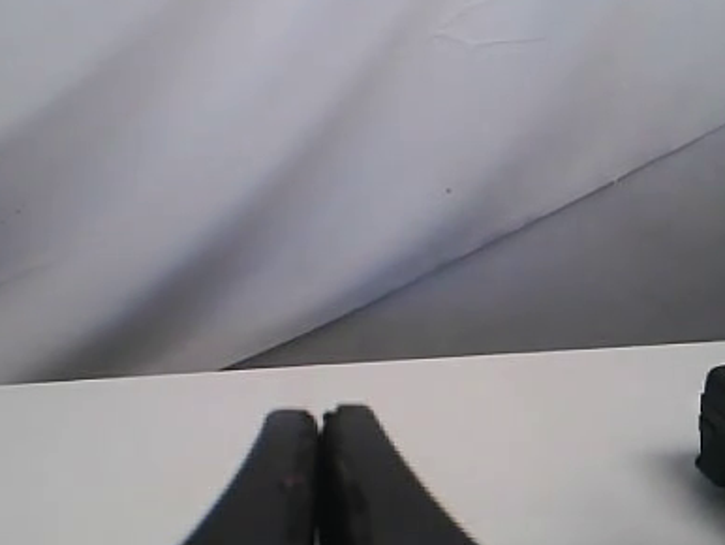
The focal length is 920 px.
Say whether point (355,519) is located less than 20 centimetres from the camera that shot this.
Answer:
Yes
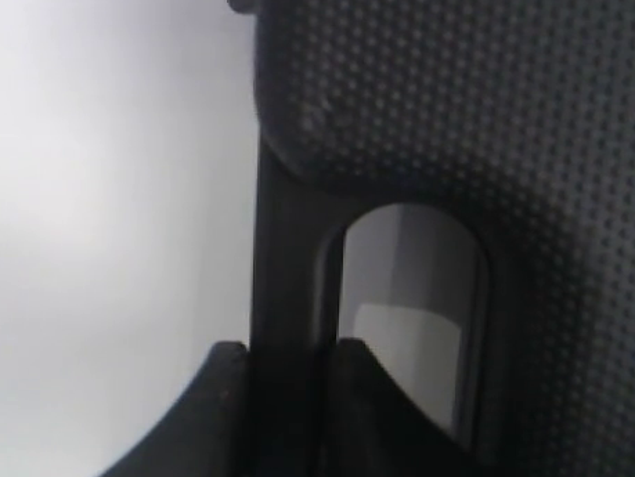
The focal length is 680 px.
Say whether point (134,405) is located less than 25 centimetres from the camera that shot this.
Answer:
Yes
